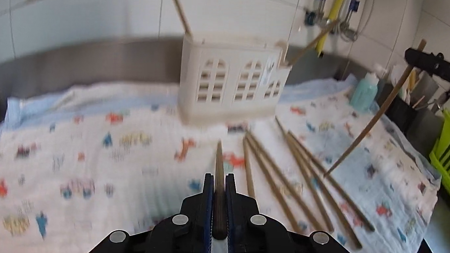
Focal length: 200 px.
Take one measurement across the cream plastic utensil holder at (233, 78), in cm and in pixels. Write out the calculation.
True span ~ 14.9 cm
Edges: (230, 121), (238, 37)
Apparent span = sqrt((238 - 230)**2 + (121 - 37)**2) = 84 px
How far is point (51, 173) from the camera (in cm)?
20.3
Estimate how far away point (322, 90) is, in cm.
56.9
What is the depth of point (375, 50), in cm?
51.0
